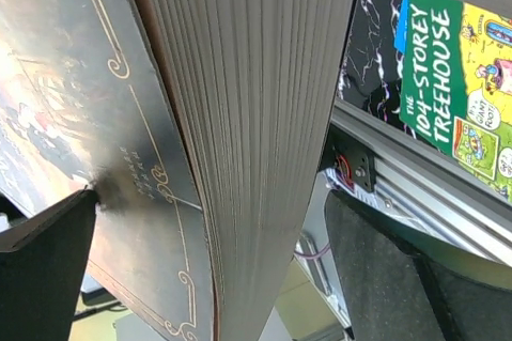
From which side of the photo should a sideways-moving cover start so that the green Treehouse book at (478, 72) stays visible longer than the brown book at (136, 43), left or right?
Answer: left
In a depth image where larger numbers mean farther from the camera, which would have the larger value, the brown book at (136, 43) or the green Treehouse book at (478, 72)?
Answer: the green Treehouse book
If the picture were gradually cropped from its right side, which of the brown book at (136, 43) or the green Treehouse book at (478, 72) would survive longer?
Answer: the brown book
If a depth cutoff kept only the closer of the green Treehouse book at (478, 72) and the brown book at (136, 43), would the green Treehouse book at (478, 72) be kept?
Answer: no
